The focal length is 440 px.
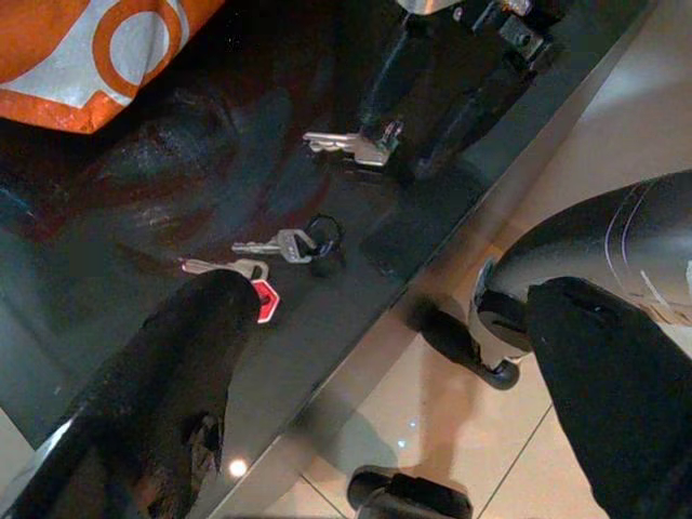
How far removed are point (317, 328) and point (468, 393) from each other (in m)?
0.570

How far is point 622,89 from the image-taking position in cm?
48.7

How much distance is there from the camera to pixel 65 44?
22.4 cm

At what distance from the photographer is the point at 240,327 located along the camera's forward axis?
9.0 centimetres

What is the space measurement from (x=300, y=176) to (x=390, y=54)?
0.100 metres

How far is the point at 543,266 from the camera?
1.221 ft

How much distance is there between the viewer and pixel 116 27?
0.233 m

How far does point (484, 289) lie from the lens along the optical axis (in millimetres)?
468

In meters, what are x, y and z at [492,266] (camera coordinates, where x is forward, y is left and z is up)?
(0.462, -0.153, -0.004)

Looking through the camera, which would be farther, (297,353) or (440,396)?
(440,396)

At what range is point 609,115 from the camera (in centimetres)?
52.1

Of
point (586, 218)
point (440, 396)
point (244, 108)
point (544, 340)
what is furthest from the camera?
point (440, 396)

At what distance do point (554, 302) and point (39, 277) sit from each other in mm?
248

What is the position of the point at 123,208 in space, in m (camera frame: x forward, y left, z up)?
(0.242, 0.125, 0.030)

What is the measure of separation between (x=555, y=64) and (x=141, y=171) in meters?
0.255

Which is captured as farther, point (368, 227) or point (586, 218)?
point (586, 218)

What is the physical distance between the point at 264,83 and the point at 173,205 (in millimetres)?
94

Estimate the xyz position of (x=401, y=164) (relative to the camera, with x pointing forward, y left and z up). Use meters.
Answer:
(0.243, -0.030, 0.054)

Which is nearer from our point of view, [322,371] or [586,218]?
[322,371]

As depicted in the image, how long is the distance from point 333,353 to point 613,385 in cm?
15.7

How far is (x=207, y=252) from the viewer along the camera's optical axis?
9.07 inches

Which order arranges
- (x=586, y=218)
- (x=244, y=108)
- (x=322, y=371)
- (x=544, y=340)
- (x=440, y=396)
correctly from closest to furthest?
(x=544, y=340)
(x=322, y=371)
(x=244, y=108)
(x=586, y=218)
(x=440, y=396)

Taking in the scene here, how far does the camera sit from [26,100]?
237mm
